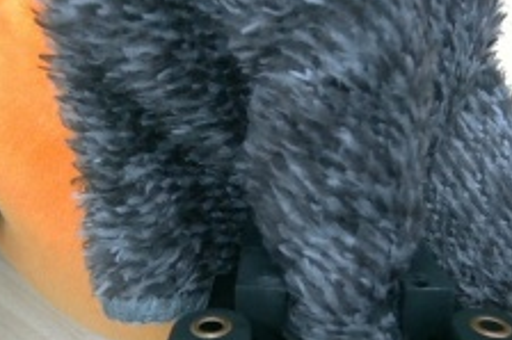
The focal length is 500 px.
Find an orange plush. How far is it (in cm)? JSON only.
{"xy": [3, 154], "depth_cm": 11.9}
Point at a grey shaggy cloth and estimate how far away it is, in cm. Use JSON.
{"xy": [275, 74], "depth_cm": 7.0}
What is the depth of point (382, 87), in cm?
6.8
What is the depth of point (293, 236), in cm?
7.7
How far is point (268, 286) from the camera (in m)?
0.078
